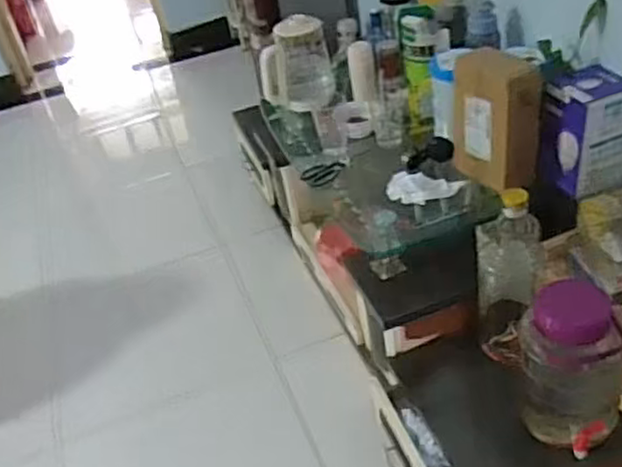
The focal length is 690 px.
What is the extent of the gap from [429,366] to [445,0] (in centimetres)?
92.8

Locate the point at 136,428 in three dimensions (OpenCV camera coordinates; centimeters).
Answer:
(-44.4, 49.6, 175.9)

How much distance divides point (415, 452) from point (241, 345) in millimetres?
723

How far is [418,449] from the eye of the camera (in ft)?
4.347

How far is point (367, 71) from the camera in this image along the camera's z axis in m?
1.747

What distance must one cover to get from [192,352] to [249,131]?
768 millimetres

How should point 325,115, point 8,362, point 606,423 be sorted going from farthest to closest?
point 8,362
point 325,115
point 606,423

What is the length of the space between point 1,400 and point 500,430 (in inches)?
58.12

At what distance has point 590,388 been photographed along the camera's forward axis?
1140 mm

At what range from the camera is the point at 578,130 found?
1310mm

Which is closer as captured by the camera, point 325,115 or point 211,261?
point 325,115

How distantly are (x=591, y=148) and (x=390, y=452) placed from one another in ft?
2.401

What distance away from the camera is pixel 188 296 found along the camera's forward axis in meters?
2.112

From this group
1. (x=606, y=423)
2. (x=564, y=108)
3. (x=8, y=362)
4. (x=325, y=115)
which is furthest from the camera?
(x=8, y=362)

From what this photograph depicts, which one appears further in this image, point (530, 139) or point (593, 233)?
point (530, 139)

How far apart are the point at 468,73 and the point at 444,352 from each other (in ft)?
2.097

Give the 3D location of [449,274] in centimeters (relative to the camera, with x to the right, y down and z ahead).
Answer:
(31.0, 9.1, 153.8)

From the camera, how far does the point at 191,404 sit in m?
1.802

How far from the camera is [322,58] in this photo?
1.837 meters

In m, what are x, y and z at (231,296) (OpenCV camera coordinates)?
(-0.238, 0.190, 2.069)

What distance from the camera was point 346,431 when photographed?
1.624 meters

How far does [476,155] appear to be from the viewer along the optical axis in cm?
142.7

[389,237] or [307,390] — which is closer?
[389,237]
